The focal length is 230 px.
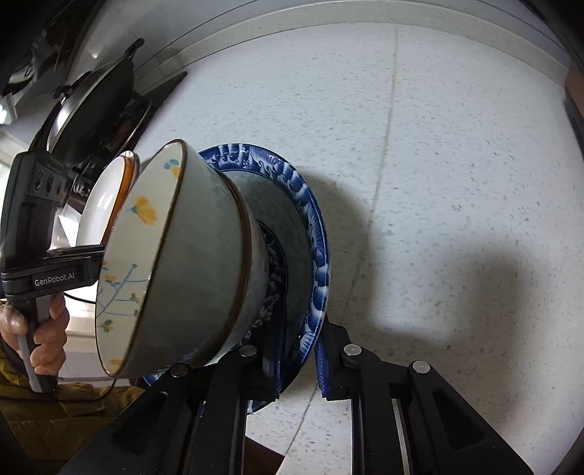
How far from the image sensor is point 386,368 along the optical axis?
7.0 centimetres

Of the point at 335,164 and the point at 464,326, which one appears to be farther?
the point at 335,164

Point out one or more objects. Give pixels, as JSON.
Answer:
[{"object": "stacked bowls", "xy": [175, 263]}]

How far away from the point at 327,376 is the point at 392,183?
12.2 centimetres

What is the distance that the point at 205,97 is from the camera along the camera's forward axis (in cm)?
25.7

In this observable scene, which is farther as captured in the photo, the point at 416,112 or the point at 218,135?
the point at 218,135

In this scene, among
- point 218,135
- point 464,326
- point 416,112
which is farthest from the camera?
point 218,135

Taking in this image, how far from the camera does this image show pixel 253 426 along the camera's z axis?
0.422ft

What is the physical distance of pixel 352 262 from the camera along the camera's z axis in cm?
13.6

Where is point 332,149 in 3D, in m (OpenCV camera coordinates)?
(0.029, -0.076, 0.159)

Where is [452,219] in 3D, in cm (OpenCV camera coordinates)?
(9.9, -2.0, 11.7)

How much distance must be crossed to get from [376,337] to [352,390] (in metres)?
0.06

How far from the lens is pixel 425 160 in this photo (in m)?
0.13

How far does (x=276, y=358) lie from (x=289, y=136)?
0.556 ft

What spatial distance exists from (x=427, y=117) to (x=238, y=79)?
0.799 ft

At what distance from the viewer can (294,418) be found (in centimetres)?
12.2

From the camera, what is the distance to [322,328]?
9.5 cm

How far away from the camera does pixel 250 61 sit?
24.7 centimetres
